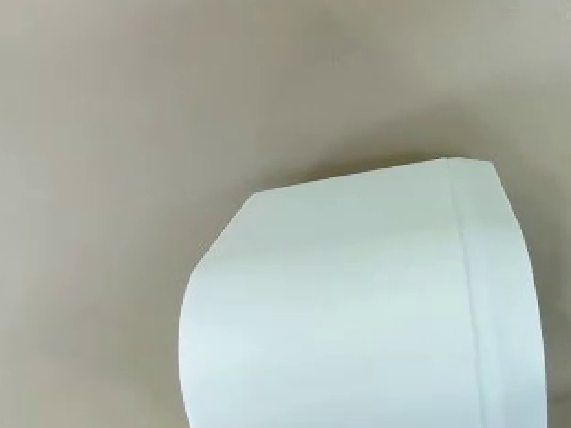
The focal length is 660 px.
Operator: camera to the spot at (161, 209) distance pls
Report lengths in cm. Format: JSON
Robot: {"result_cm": 15.0}
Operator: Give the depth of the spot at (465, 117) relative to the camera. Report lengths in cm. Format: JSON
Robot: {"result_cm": 13.1}
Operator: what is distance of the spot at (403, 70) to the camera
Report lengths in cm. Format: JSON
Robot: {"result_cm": 13.0}
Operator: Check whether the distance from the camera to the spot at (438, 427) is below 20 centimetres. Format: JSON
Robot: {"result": true}
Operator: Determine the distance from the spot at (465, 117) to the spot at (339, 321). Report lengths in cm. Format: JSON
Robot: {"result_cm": 6.5}
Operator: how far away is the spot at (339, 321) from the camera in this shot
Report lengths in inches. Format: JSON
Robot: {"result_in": 3.3}
